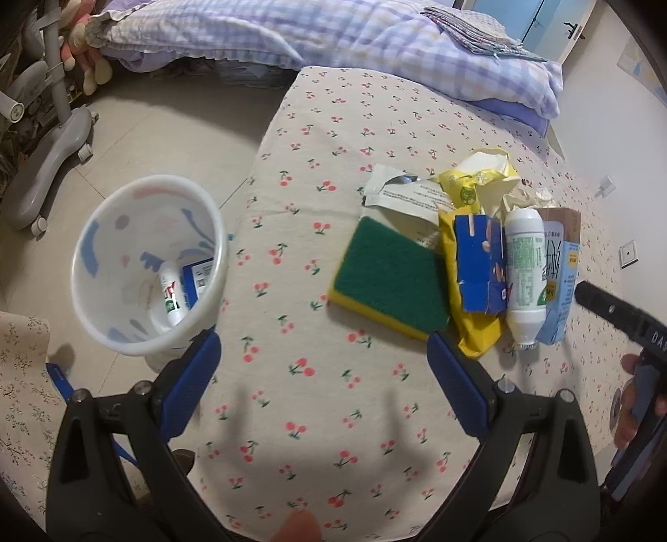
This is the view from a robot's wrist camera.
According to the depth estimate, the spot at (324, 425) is 151 mm from the camera.
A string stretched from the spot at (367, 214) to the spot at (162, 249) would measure 306 mm.
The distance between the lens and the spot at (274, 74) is 724 mm.
